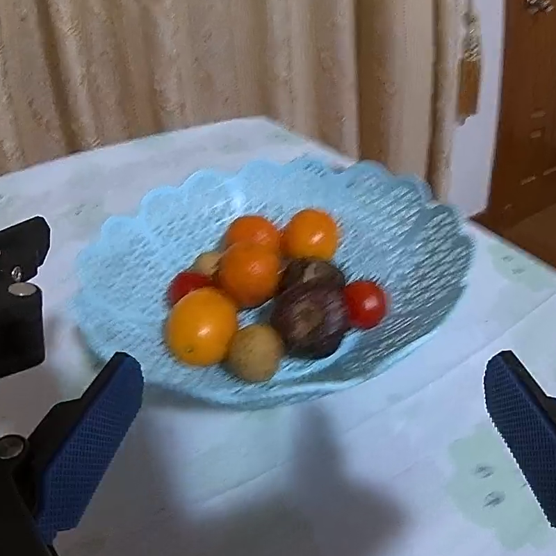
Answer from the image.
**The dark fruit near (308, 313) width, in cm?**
3.8 centimeters.

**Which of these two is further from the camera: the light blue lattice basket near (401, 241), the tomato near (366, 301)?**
The light blue lattice basket.

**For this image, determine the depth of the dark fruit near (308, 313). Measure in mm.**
213 millimeters.

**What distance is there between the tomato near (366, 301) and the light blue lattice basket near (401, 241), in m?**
0.058 meters.

